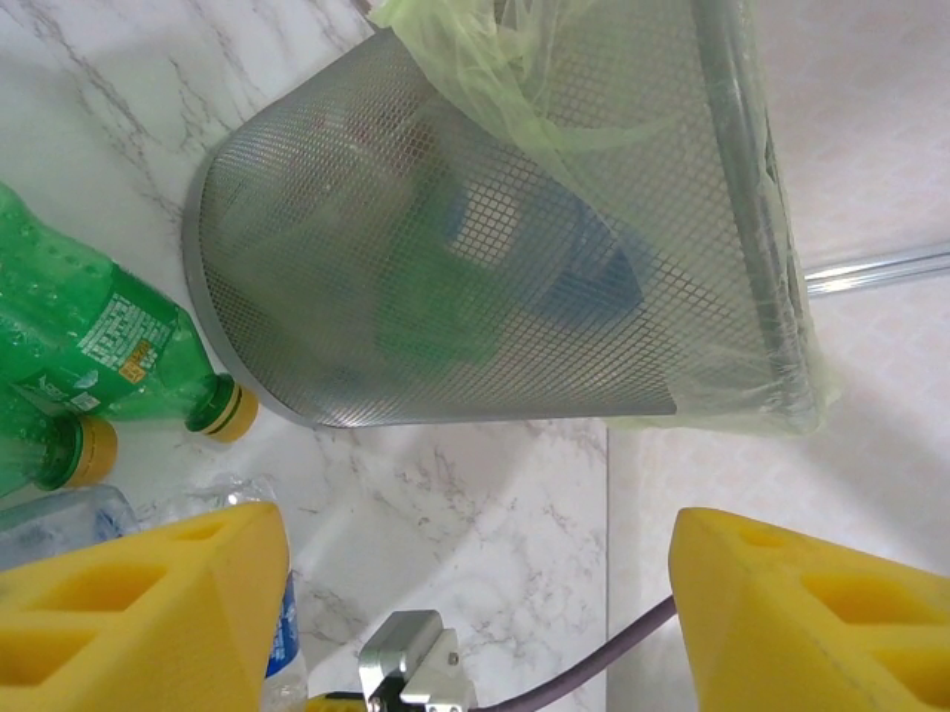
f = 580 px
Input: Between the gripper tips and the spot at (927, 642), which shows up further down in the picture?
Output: The spot at (927, 642)
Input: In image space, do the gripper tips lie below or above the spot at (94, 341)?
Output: Below
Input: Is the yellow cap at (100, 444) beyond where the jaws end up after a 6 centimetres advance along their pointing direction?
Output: Yes
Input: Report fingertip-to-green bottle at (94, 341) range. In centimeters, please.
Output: 19.2
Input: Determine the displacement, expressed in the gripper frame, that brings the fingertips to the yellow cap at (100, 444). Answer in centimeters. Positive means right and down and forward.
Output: [-15.7, 7.7, 11.8]
